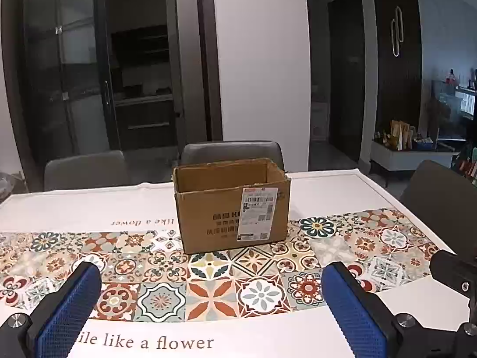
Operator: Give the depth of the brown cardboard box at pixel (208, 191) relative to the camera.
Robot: Roughly 20.0 inches from the viewpoint.
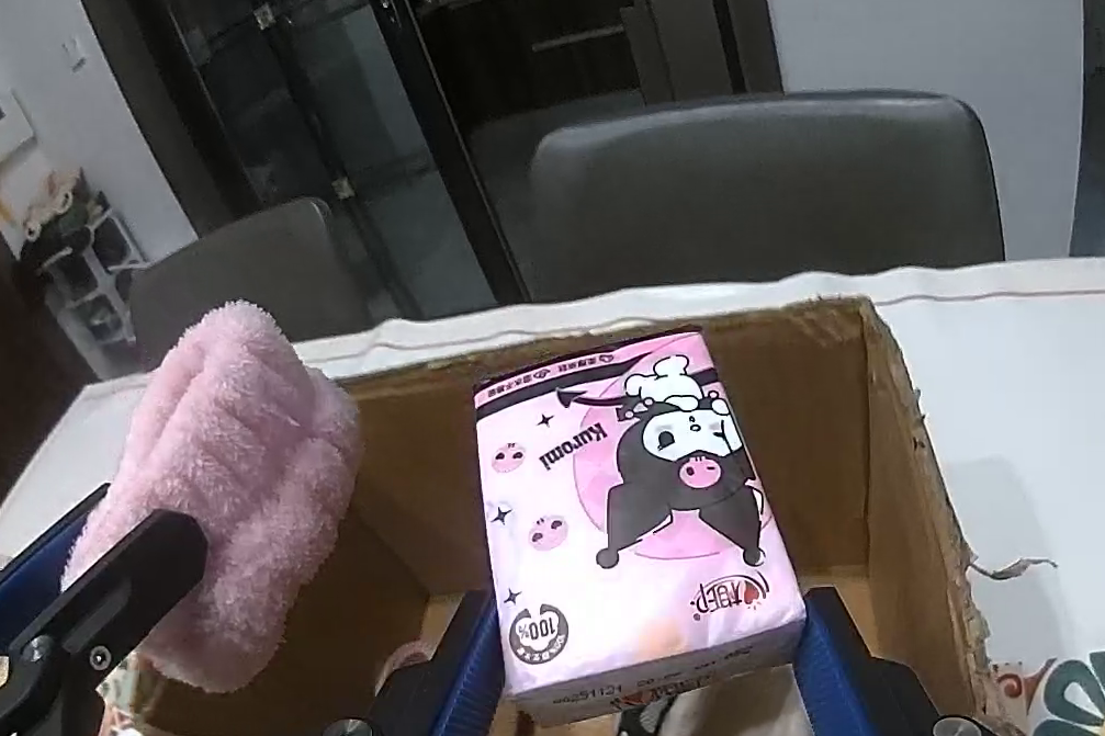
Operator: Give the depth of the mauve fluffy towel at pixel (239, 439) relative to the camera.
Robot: Roughly 5.1 inches from the viewpoint.
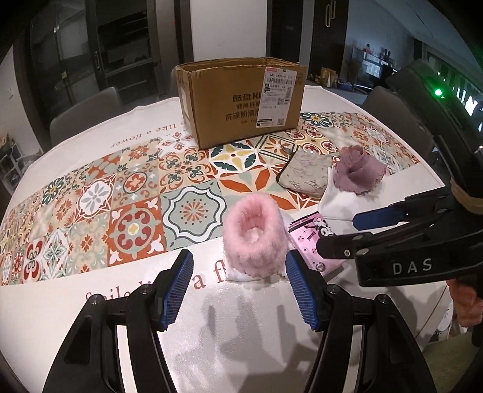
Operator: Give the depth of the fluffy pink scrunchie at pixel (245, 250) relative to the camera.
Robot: Roughly 6.0 inches from the viewpoint.
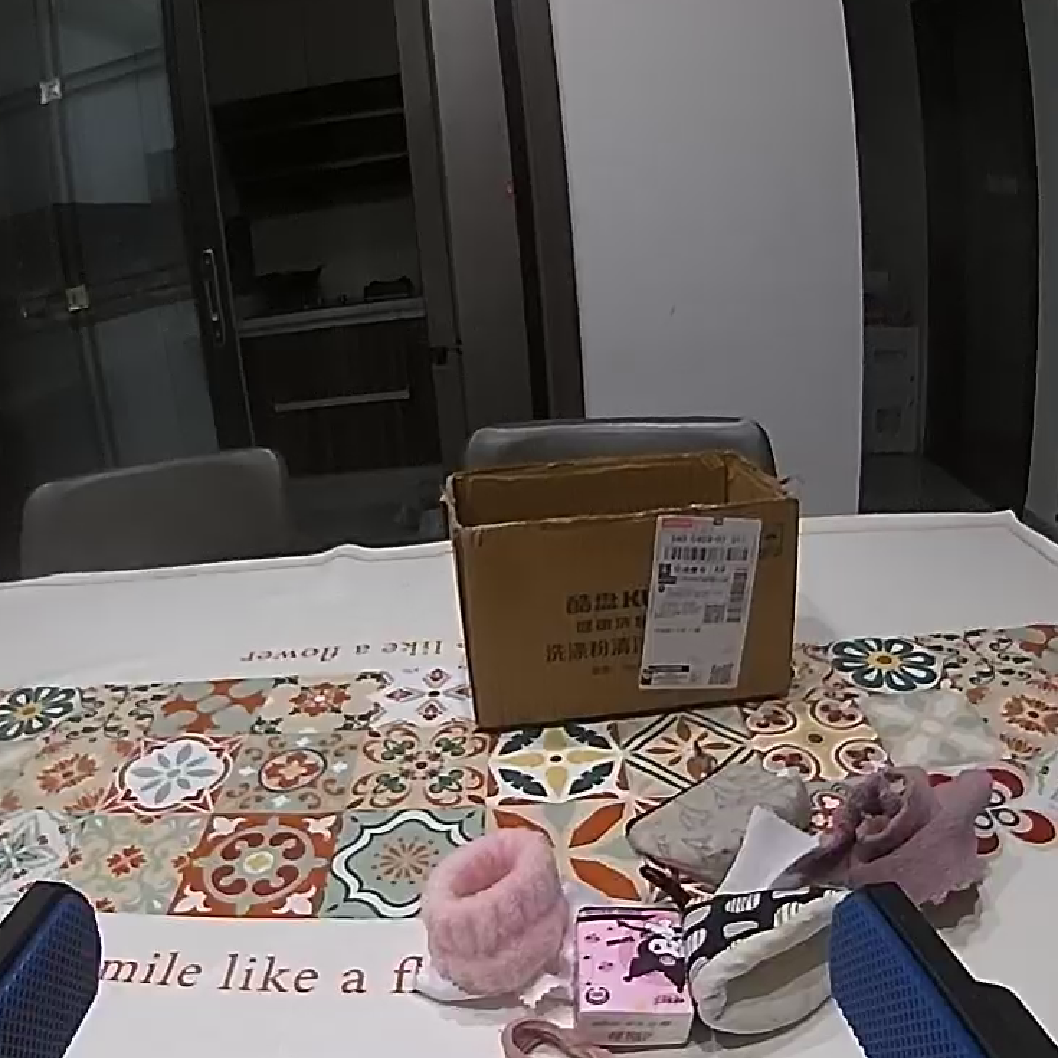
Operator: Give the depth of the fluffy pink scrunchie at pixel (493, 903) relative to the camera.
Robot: Roughly 15.2 inches from the viewpoint.
